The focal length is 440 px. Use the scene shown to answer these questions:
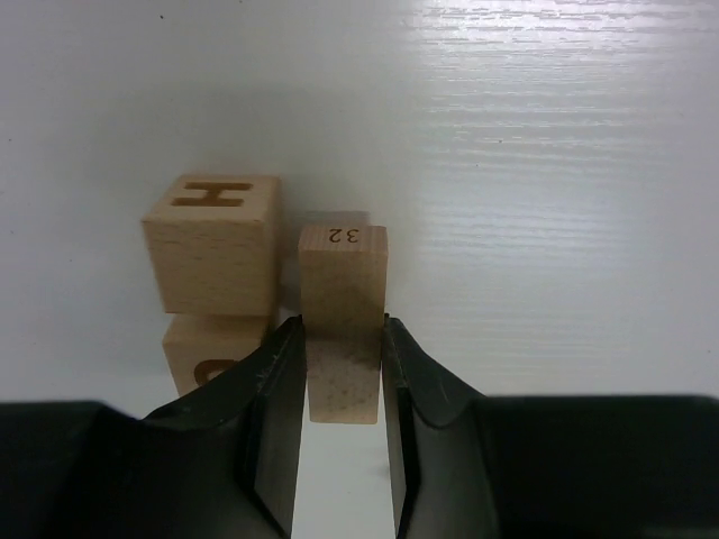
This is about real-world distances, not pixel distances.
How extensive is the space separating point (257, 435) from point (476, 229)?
96 millimetres

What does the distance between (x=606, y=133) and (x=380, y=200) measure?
67 millimetres

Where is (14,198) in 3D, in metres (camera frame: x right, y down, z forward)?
(-0.106, -0.022, 0.132)

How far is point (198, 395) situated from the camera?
8.0cm

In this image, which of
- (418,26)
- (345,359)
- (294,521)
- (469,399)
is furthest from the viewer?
(294,521)

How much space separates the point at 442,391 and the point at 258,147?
3.35 inches

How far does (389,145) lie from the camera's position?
0.412 ft

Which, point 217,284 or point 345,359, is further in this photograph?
point 345,359

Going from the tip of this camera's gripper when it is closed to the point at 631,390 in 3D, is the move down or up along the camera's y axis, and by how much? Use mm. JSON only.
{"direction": "down", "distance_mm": 32}

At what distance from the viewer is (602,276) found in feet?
0.499

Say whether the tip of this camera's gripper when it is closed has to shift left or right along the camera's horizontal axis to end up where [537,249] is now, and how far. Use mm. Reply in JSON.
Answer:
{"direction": "right", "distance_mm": 64}

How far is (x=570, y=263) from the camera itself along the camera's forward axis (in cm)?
14.9

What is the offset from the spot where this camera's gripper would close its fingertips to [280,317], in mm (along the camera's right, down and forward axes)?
(-23, -2, 6)

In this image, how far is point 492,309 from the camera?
0.521 feet

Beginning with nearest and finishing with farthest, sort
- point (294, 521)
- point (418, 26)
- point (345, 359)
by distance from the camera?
point (418, 26) < point (345, 359) < point (294, 521)

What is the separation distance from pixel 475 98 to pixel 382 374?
3.40 inches

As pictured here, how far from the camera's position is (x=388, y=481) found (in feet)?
0.712

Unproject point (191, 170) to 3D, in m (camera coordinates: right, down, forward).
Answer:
(-0.051, -0.029, 0.129)

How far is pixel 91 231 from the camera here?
0.139 m

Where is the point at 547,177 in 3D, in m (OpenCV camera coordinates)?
(0.055, -0.028, 0.132)

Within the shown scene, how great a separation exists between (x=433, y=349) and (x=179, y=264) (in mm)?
99

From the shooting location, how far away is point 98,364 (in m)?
0.170

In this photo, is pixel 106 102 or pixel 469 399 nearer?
pixel 469 399

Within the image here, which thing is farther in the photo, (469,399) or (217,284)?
(217,284)

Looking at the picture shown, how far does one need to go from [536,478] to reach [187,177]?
0.123 meters

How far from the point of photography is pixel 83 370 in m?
0.172

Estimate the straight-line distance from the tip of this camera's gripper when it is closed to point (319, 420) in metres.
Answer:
0.036
